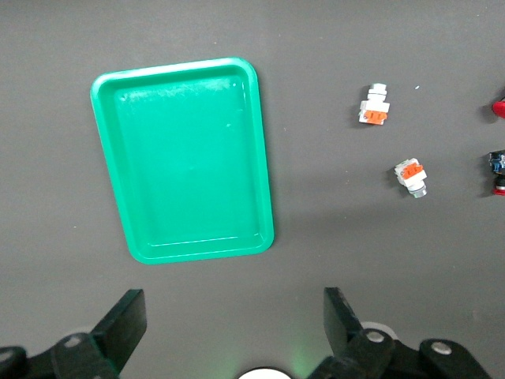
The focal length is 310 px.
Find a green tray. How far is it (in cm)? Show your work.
Location: (185, 157)
Endpoints: (171, 65), (195, 260)
Apparent span = sqrt((195 - 171)^2 + (260 - 65)^2) = 196 px
Actual span ≈ 33.2 cm
Depth = focal length * actual span / apparent span = 310 * 33.2 / 196 = 52.5 cm
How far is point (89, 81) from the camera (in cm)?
49.7
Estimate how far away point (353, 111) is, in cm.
51.2
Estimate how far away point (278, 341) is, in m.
0.641
